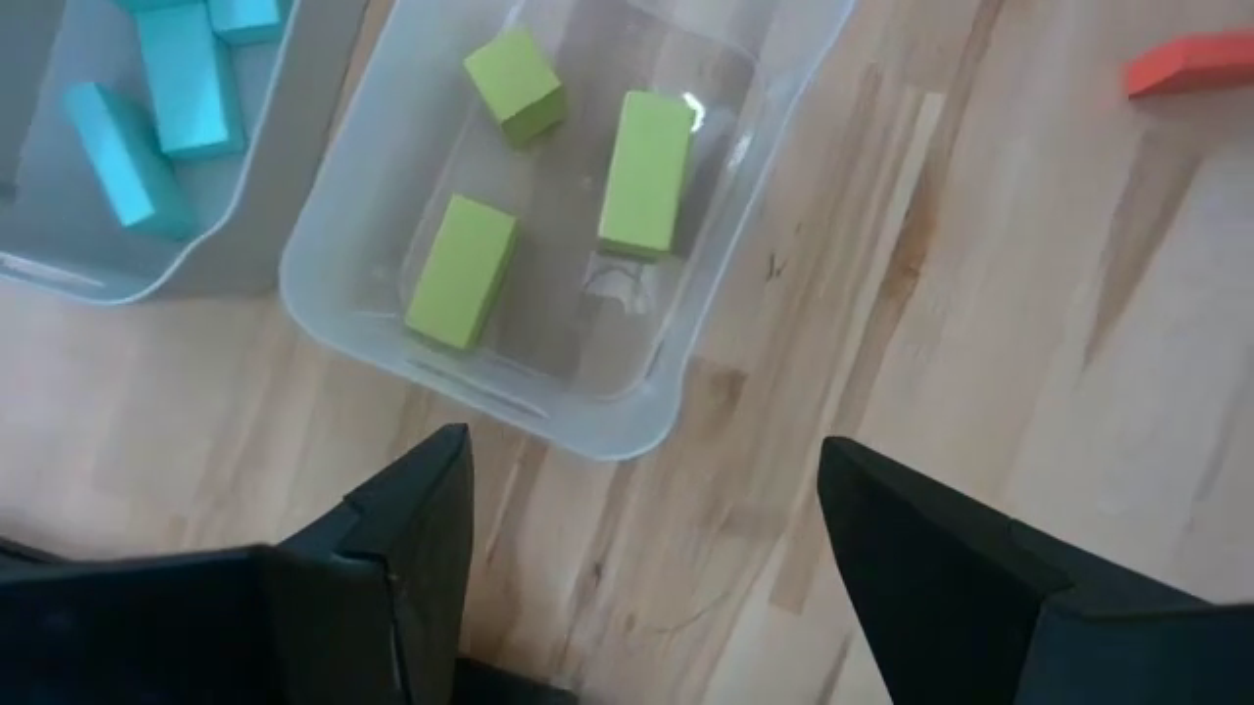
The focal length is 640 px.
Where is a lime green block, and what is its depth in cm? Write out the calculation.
Location: (512, 71)
Edge pixels: (489, 105), (550, 66)
Size in pixels = sqrt((550 - 489)^2 + (105 - 66)^2) = 72 px
Actual size: about 2.9 cm
Depth = focal length * actual size / size in pixels = 640 * 2.9 / 72 = 25.8 cm
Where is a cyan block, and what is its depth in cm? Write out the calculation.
Location: (149, 204)
Edge pixels: (98, 178), (158, 149)
Size in pixels = sqrt((158 - 98)^2 + (178 - 149)^2) = 67 px
Actual size: about 2.6 cm
Depth = focal length * actual size / size in pixels = 640 * 2.6 / 67 = 24.8 cm
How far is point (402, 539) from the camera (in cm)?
6.6
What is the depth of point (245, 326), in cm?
28.8
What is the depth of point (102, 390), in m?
0.286
